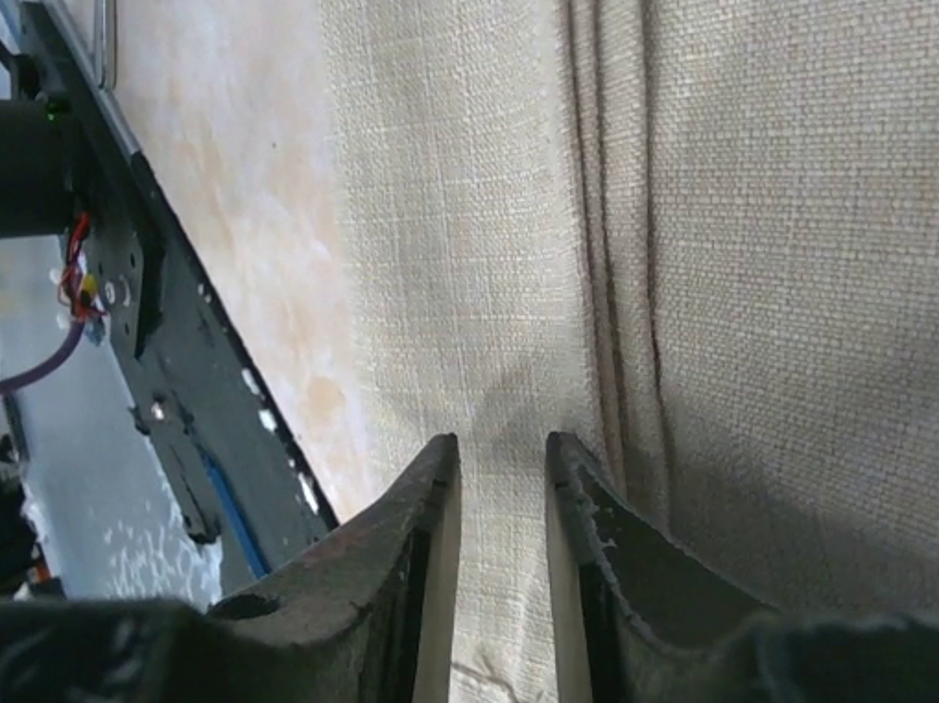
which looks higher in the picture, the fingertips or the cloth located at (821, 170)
the cloth located at (821, 170)
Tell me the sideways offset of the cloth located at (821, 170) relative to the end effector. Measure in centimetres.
4.2 right
